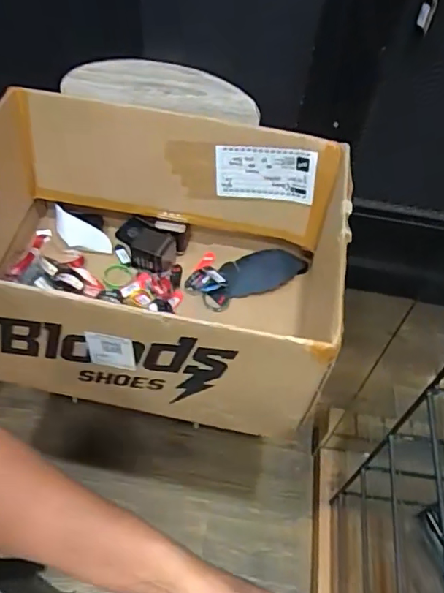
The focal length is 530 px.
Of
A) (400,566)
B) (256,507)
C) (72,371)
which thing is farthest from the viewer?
(256,507)

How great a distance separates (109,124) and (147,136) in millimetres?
82

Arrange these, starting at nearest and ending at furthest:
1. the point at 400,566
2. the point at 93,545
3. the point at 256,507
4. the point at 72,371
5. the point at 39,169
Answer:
1. the point at 93,545
2. the point at 72,371
3. the point at 400,566
4. the point at 39,169
5. the point at 256,507

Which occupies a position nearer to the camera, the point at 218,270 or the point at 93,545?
the point at 93,545

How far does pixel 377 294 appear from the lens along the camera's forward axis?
5.764 ft

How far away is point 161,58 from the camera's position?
1049mm

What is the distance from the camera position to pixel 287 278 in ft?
4.006

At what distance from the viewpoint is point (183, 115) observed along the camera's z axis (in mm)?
1086

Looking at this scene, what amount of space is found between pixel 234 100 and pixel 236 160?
0.376 feet

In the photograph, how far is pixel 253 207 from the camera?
1177 mm

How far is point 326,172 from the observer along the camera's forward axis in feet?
3.538

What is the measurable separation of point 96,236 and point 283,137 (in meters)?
0.477

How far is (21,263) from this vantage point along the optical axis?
1216 millimetres

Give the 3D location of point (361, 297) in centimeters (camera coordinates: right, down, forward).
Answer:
(46.2, 0.3, 177.4)

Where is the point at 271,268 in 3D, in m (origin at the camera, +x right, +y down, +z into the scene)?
(0.112, -0.064, 1.234)

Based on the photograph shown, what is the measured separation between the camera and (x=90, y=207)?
1254 millimetres

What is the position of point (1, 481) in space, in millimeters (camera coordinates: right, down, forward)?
(-172, 144, 406)

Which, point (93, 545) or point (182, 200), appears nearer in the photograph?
point (93, 545)

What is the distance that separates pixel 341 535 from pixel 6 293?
0.941m

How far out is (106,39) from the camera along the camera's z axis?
1.242 meters

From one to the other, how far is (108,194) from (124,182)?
54 mm

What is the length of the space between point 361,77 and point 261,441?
945 millimetres

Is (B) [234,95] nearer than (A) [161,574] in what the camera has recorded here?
No
